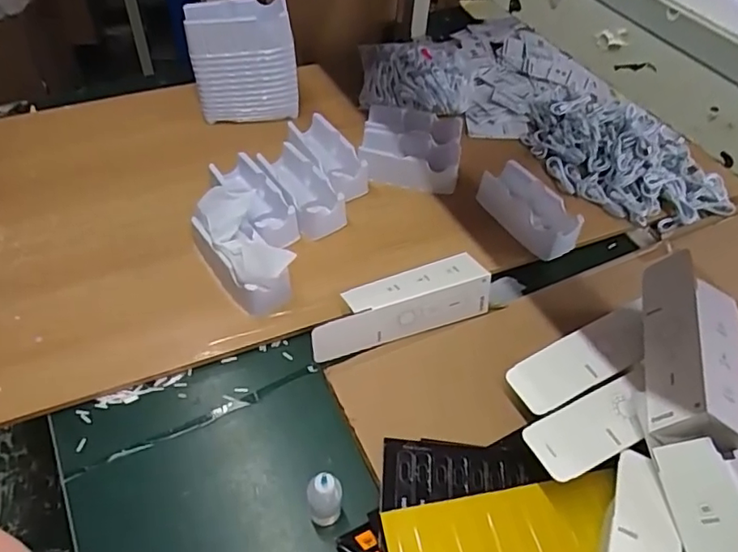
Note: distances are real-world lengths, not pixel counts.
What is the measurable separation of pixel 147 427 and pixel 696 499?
0.567 metres

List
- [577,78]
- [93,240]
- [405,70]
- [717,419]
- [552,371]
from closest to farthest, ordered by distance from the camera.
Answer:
[717,419], [552,371], [93,240], [405,70], [577,78]

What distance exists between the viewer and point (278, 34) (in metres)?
0.860

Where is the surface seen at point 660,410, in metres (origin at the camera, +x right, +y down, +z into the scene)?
(0.284, 0.132, 0.558)

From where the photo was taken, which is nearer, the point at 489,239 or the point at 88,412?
the point at 88,412

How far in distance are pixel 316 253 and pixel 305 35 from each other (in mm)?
660

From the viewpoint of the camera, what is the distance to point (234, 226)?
742 millimetres

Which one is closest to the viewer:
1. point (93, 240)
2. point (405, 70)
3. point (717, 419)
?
point (717, 419)

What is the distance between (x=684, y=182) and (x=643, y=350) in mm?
413

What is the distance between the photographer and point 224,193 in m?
0.754

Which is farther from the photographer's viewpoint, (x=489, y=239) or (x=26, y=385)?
(x=489, y=239)

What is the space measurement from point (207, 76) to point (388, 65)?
321 millimetres

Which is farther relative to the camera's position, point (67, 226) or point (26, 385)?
point (67, 226)

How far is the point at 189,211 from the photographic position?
2.744 feet

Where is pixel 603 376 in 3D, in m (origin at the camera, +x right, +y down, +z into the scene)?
(0.263, 0.113, 0.639)

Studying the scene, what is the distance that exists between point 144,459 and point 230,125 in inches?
23.12

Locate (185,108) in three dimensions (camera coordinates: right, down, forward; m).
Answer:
(-0.322, -0.294, 0.985)

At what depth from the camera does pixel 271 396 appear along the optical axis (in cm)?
68.5

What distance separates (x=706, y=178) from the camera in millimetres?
931

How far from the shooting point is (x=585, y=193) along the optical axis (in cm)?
93.6

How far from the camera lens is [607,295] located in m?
0.797

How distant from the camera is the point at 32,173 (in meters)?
0.868

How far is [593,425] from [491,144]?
1.907ft
